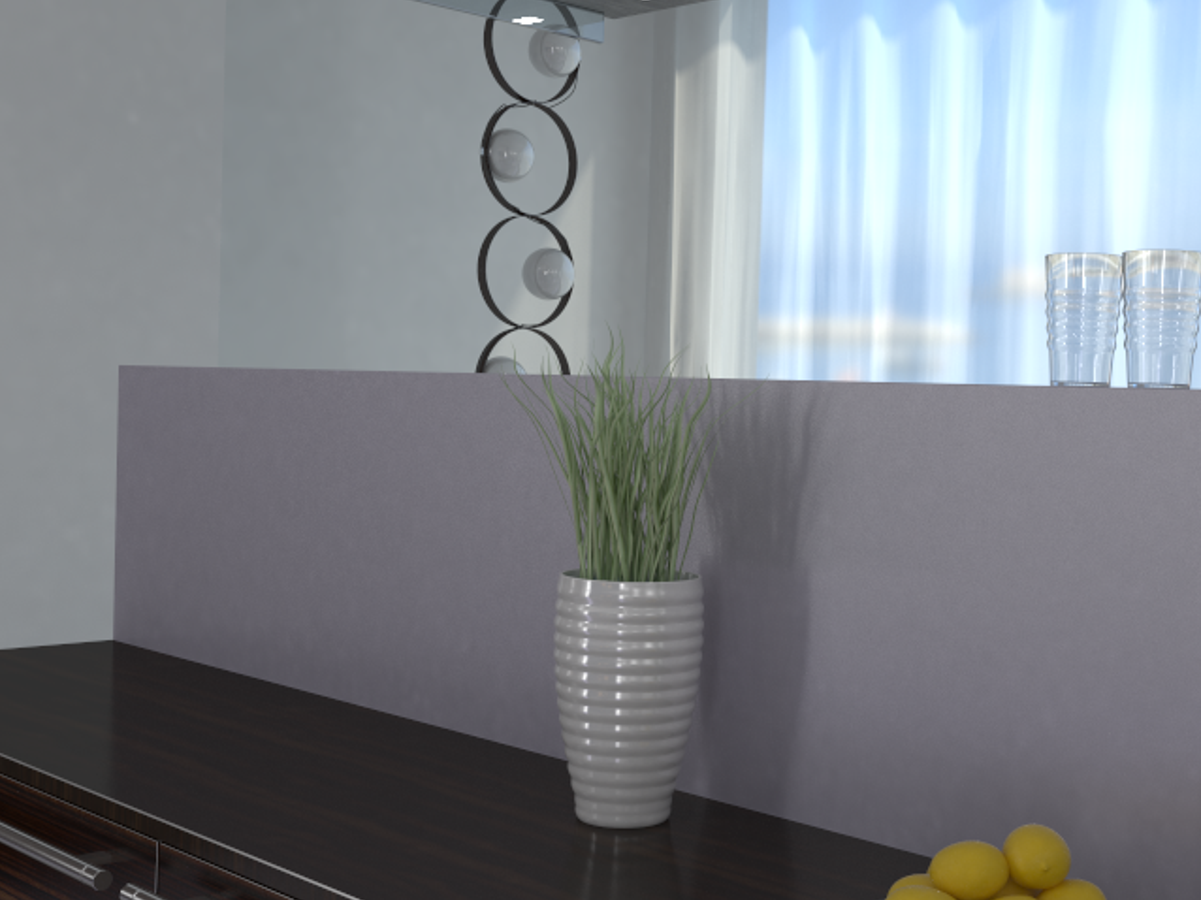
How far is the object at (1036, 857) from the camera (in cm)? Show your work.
Edges: (1004, 856), (1070, 856)
Actual size ≈ 5.1 cm
Size in pixels = 1070 - 1004 = 66 px
Focal length ≈ 1670 px
Distance from the camera = focal length × actual size / size in pixels = 1670 × 5.1 / 66 = 129.0 cm
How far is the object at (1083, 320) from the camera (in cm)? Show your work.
Edges: (1083, 253), (1083, 385)
Actual size ≈ 12.1 cm
Size in pixels = 385 - 253 = 132 px
Distance from the camera = focal length × actual size / size in pixels = 1670 × 12.1 / 132 = 153.1 cm
